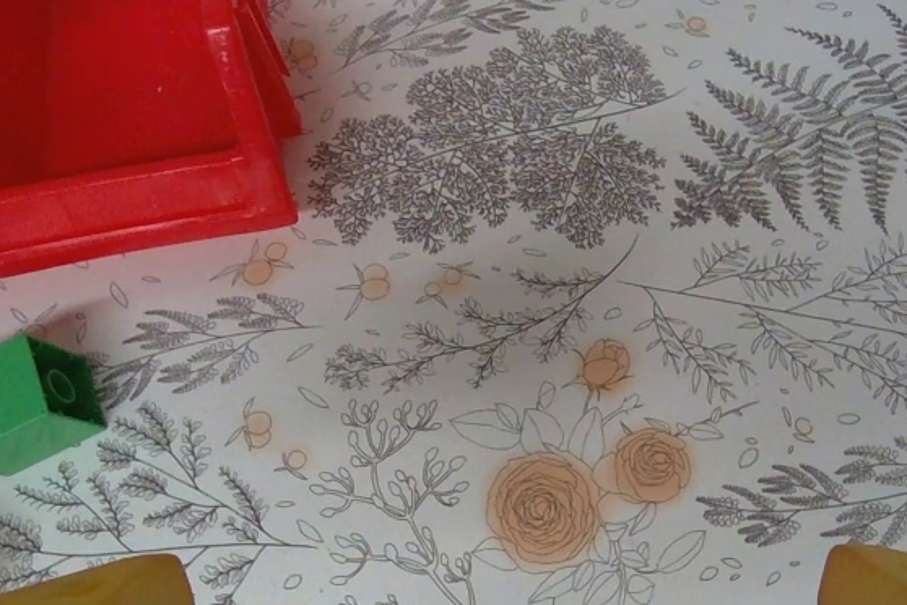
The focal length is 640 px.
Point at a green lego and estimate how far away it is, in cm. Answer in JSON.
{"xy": [36, 407], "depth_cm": 20.4}
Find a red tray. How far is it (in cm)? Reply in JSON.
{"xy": [134, 108], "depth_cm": 27.0}
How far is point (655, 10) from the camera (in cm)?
28.1
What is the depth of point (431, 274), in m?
0.248
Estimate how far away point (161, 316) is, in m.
0.246
